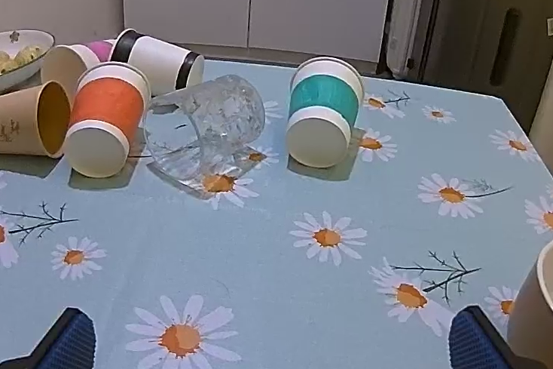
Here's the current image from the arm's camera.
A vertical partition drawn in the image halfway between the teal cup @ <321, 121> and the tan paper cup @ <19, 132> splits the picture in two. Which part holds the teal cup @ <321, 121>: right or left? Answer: right
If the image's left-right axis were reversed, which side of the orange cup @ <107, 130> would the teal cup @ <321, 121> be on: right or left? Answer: left
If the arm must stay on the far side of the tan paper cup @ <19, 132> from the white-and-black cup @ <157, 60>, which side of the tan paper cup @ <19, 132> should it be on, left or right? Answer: left
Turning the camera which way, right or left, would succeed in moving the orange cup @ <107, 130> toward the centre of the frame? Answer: left
